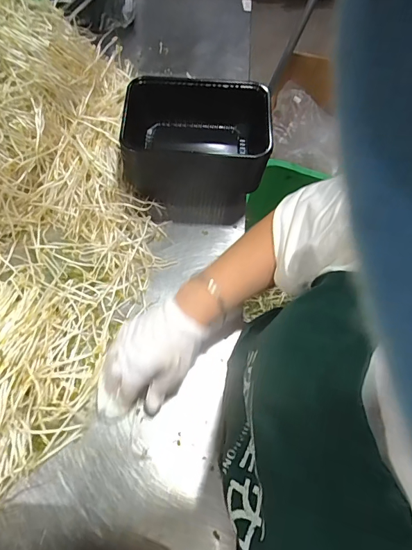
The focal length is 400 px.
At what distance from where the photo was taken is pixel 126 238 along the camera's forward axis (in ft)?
1.75

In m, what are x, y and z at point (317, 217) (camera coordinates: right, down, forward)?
(0.105, -0.056, 0.373)

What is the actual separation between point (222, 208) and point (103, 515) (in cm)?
39.9

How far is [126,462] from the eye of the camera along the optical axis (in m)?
0.44

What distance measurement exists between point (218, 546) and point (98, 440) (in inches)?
6.20

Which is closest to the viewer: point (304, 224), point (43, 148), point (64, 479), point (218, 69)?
point (304, 224)

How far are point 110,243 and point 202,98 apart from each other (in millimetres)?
230

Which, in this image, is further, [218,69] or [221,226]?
[218,69]

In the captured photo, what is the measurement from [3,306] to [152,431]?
222mm

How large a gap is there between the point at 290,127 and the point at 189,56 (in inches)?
19.01

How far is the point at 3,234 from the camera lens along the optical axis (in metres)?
0.52

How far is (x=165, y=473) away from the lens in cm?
43.7

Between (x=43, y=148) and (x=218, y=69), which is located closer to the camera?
(x=43, y=148)

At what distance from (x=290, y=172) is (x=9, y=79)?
64.9 cm

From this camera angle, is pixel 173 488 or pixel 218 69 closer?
pixel 173 488

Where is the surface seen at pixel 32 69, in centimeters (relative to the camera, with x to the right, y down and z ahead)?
(-22.7, -26.9, 48.6)

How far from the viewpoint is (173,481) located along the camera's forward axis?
43.5 cm

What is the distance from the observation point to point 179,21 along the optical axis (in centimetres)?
83.6

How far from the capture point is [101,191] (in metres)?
0.52

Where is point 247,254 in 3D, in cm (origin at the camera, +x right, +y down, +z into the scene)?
(4.4, -2.3, 41.5)

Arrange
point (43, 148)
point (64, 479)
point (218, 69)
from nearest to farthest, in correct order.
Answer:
point (64, 479) < point (43, 148) < point (218, 69)

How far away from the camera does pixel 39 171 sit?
527 mm

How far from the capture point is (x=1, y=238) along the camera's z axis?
0.53 meters
